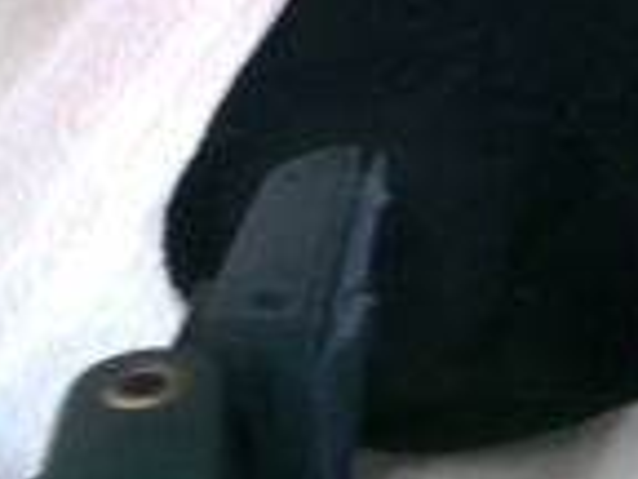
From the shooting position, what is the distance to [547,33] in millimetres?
102

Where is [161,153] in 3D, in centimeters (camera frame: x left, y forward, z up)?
(1.9, 11.9, 1.1)

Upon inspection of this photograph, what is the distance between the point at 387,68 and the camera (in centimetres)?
10.0

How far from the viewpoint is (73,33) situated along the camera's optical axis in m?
0.126

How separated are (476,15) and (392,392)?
0.042 m

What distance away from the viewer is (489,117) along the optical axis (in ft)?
0.316

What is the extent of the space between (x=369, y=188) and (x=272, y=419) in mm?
27

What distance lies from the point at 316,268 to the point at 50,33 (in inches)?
2.68

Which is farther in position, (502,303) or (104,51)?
(104,51)

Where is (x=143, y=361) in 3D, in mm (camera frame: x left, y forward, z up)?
(12, 70, -8)

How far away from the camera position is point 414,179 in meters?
0.094

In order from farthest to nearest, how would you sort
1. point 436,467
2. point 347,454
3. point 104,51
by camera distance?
point 104,51 → point 436,467 → point 347,454

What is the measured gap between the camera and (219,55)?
12.5cm

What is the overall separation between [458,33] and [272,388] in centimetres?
4.9

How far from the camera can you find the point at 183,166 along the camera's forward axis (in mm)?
111

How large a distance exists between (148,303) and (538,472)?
0.047 m

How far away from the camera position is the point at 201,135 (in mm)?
117

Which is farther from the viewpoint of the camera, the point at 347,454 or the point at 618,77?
the point at 618,77

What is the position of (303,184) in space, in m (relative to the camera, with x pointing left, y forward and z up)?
(0.001, 0.087, 0.005)

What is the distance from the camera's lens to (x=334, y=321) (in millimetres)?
74

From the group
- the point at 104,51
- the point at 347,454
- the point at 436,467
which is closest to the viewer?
the point at 347,454

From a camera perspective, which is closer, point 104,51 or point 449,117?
point 449,117

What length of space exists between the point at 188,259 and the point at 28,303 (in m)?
0.020
